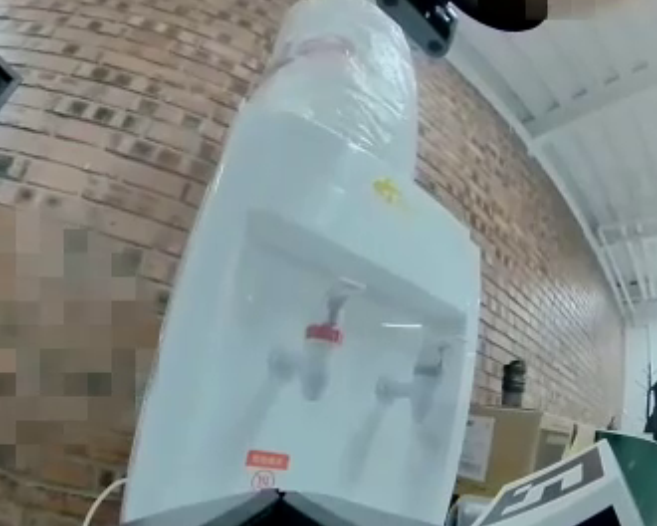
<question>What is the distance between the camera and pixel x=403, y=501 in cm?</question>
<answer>~22.3 cm</answer>
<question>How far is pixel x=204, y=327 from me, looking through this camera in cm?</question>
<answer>~16.6 cm</answer>
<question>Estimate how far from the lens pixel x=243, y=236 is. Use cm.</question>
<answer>~18.9 cm</answer>
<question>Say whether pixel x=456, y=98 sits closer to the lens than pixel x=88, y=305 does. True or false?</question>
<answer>false</answer>
